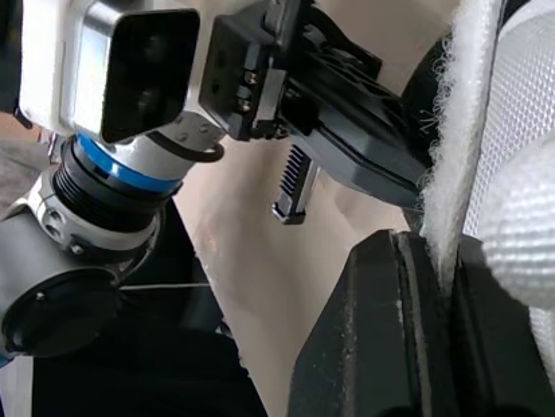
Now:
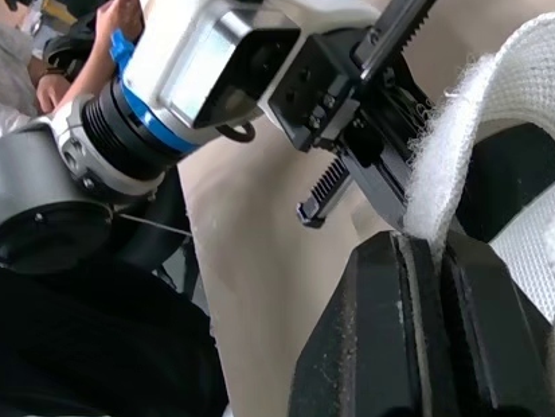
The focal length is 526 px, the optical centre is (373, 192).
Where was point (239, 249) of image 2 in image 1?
[246, 272]
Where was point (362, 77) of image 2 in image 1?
[278, 43]
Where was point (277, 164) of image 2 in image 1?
[258, 178]
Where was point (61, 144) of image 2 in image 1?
[40, 219]
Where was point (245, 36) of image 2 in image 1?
[119, 24]
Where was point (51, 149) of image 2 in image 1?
[36, 227]
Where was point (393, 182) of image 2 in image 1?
[339, 142]
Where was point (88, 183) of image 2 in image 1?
[76, 249]
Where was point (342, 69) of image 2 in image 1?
[252, 39]
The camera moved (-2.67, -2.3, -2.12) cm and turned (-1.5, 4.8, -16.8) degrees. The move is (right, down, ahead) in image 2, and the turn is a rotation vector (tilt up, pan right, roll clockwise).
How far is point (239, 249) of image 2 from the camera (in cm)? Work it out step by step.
Match in image 1: (246, 272)
Lens distortion: small
Without the rotation = (246, 272) rotated by (1.5, -4.8, 16.8) degrees = (183, 213)
Disparity in x = 183 - 239 = -56 px
Pixels from centre = 183 - 373 = -190 px
Depth = (focal length × move right - pixels from centre × move ahead) / disparity = (526 × (-2.67) - (-190) × (-2.12)) / (-56) = (-1404.42 - 402.8) / (-56) = -1807.22 / (-56) = 32.3 cm
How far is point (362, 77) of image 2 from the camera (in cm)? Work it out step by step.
Match in image 1: (278, 43)
Lens distortion: small
Without the rotation = (278, 43) rotated by (1.5, -4.8, 16.8) degrees = (282, -2)
Disparity in x = 282 - 362 = -80 px
Pixels from centre = 282 - 373 = -91 px
Depth = (focal length × move right - pixels from centre × move ahead) / disparity = (526 × (-2.67) - (-91) × (-2.12)) / (-80) = (-1404.42 - 192.92) / (-80) = -1597.34 / (-80) = 20.0 cm
